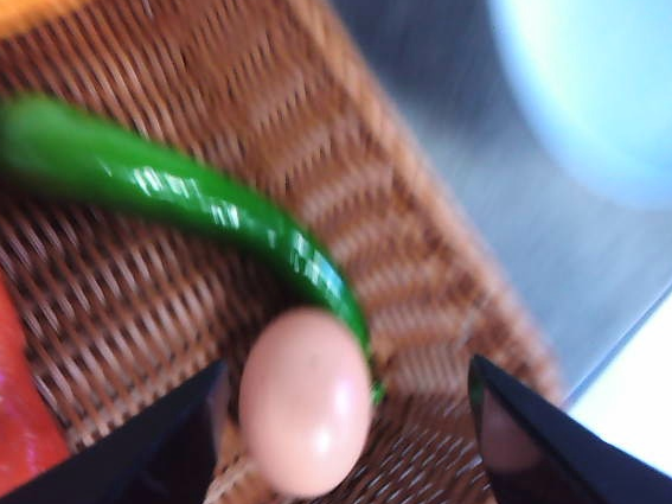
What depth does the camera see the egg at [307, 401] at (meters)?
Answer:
~0.168 meters
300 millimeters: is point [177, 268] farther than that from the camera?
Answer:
no
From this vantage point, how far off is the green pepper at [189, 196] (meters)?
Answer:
~0.176 meters
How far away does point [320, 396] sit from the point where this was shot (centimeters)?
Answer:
~16.8 centimeters
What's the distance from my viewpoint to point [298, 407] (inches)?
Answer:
~6.6 inches
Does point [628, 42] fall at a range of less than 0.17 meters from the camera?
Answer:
no
